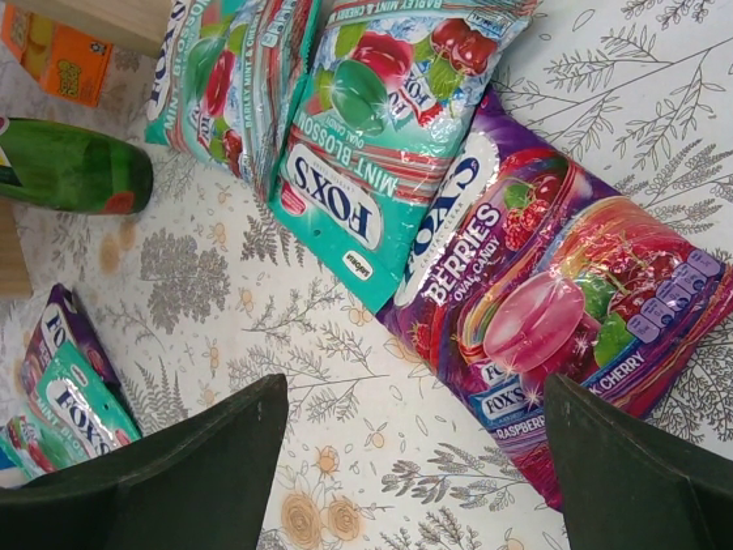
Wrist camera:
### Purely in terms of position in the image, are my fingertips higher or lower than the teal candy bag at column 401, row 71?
The fingertips are lower in the image.

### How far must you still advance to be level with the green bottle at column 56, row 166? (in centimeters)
25 cm ahead.

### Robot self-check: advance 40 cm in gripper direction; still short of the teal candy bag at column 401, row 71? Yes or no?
No

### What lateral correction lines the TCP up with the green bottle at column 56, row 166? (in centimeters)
Should be 27 cm to the left.

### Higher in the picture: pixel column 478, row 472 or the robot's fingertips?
The robot's fingertips are higher in the picture.

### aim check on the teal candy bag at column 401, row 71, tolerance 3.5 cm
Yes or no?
Yes

